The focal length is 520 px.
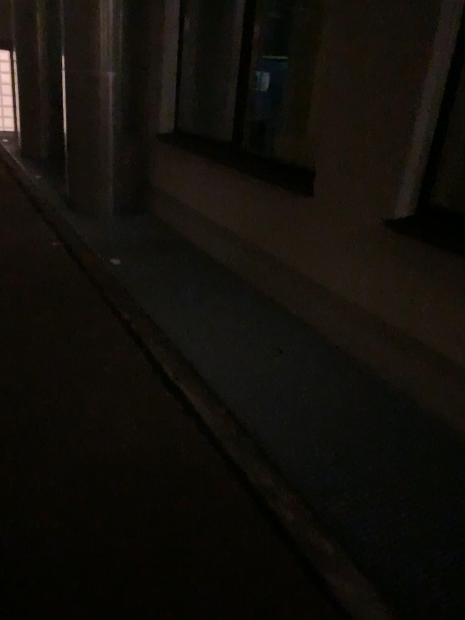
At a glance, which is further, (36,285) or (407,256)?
(36,285)

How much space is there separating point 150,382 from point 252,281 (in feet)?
5.13

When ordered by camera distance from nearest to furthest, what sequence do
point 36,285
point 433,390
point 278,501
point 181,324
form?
point 278,501 → point 433,390 → point 181,324 → point 36,285

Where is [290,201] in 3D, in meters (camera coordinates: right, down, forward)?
(0.39, -0.67, 3.42)

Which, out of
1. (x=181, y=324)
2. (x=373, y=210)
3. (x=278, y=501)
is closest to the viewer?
(x=278, y=501)

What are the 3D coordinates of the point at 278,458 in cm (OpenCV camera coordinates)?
(19, 63, 212)

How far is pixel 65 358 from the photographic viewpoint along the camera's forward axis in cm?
274

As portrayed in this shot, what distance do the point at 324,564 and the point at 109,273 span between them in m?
2.69

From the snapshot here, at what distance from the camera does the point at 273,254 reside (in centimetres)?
364

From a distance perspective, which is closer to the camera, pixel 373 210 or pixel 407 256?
pixel 407 256

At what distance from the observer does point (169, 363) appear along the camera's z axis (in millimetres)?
2756

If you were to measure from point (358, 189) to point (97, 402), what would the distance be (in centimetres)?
177

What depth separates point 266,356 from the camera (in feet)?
9.53

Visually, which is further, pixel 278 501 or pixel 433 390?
pixel 433 390

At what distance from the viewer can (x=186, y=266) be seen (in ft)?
13.5

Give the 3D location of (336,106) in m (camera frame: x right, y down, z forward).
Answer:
(0.60, -1.12, 2.94)

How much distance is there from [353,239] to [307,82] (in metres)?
1.69

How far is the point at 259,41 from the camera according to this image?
13.1 ft

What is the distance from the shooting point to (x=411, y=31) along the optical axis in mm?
2416

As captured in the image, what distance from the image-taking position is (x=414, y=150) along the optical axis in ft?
8.18

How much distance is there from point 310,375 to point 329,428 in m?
0.46

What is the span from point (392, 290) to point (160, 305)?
1483 millimetres

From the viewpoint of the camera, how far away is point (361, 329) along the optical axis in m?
2.95
